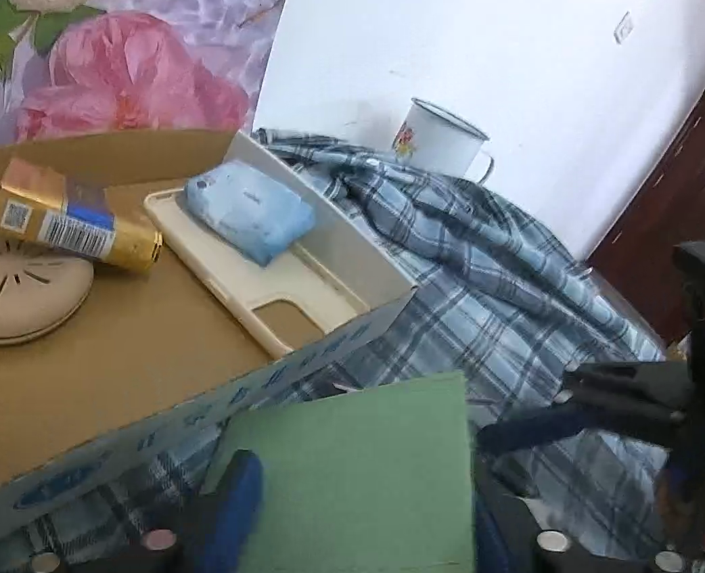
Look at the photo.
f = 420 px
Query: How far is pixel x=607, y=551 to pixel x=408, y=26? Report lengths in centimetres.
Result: 55.0 cm.
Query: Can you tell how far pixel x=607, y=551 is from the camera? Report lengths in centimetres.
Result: 16.9 cm.
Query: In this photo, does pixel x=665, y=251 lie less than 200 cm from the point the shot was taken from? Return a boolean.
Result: False
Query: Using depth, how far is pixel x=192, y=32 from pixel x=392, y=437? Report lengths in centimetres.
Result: 28.5 cm.
